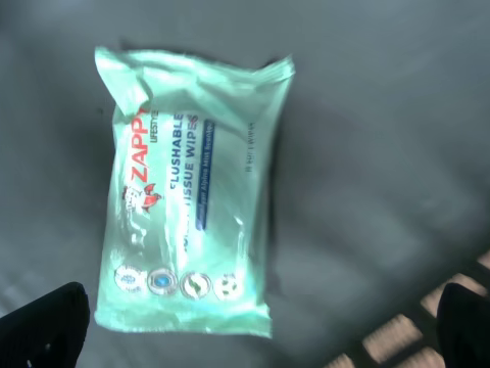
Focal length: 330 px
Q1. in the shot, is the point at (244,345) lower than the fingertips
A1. Yes.

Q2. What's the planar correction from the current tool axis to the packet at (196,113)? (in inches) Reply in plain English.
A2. It's 1.0 inches to the left and 1.4 inches up.

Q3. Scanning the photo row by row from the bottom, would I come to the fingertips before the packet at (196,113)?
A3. Yes.

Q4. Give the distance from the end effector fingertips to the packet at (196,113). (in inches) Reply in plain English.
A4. roughly 3.4 inches

